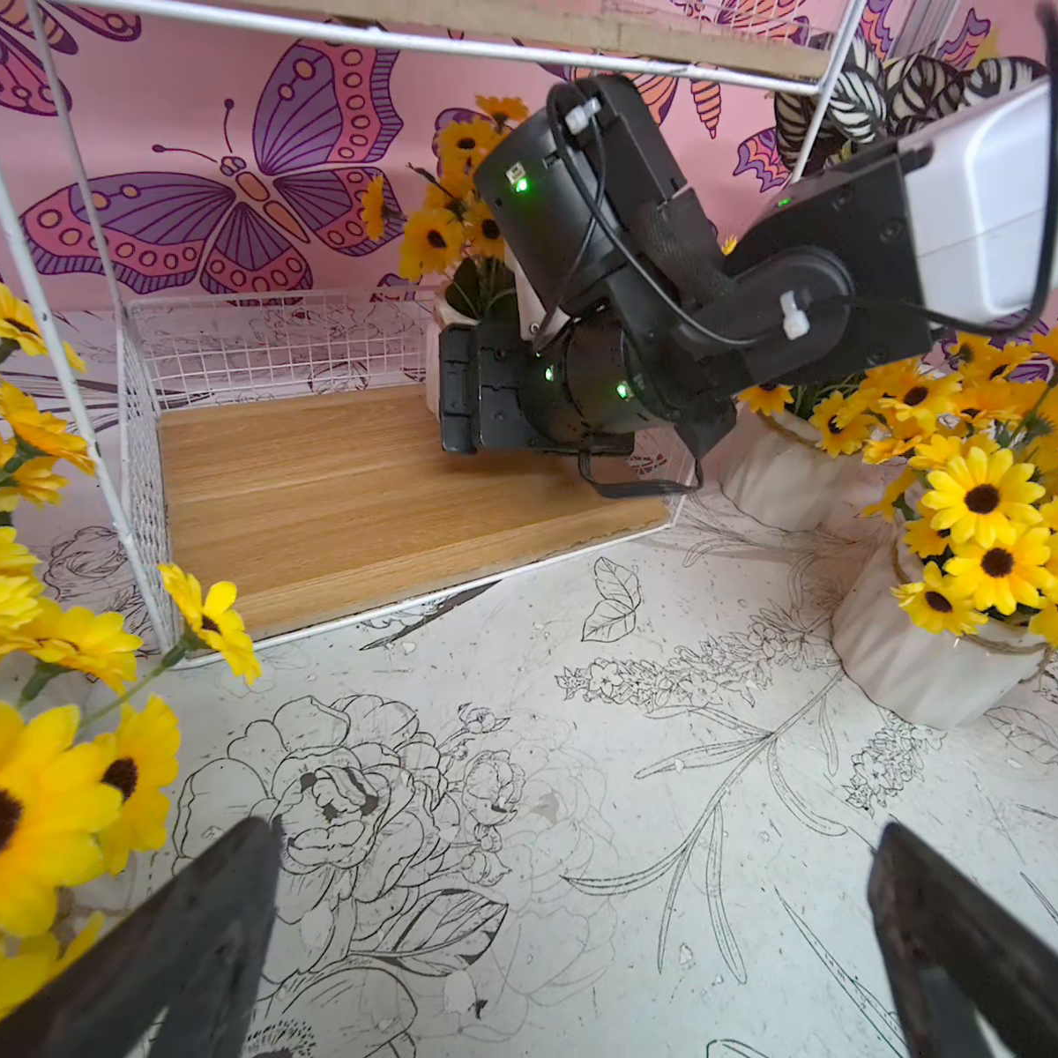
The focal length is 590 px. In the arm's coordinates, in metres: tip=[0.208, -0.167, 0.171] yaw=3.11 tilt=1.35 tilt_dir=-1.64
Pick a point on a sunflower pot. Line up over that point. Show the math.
Sunflower pot: at (940, 681)
Spot straight below the gripper: below the image
Error right in the image ≈ 0.212 m
Error up in the image ≈ 0.144 m
Image right, in the arm's axes = (cos(yaw), sin(yaw)) = (cos(3.11), sin(3.11)) = (-1.000, 0.032)
Image up, in the arm's axes = (-sin(yaw), cos(yaw)) = (-0.032, -1.000)
Move = error right × image right + error up × image up = 0.212 × (-1.000, 0.032) + 0.144 × (-0.032, -1.000) = (-0.217, -0.137) m
New position = tip + move = (0.208, -0.167) + (-0.217, -0.137) = (-0.009, -0.304) m
Distance to move = √((-0.217)² + (-0.137)²) = 0.257 m
Lined up already (within 0.02 m)? 0.257 ≥ 0.02, so no
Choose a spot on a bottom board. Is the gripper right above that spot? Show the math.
Bottom board: at (323, 504)
Spot straight below the gripper: below the image
Error right in the image ≈ -0.125 m
Error up in the image ≈ 0.234 m
Image right, in the arm's axes = (cos(yaw), sin(yaw)) = (cos(3.11), sin(3.11)) = (-1.000, 0.032)
Image up, in the arm's axes = (-sin(yaw), cos(yaw)) = (-0.032, -1.000)
Move = error right × image right + error up × image up = -0.125 × (-1.000, 0.032) + 0.234 × (-0.032, -1.000) = (0.118, -0.238) m
New position = tip + move = (0.208, -0.167) + (0.118, -0.238) = (0.326, -0.405) m
Distance to move = √(0.118² + (-0.238)²) = 0.266 m
Lined up (within 0.02 m)? 0.266 ≥ 0.02, so no
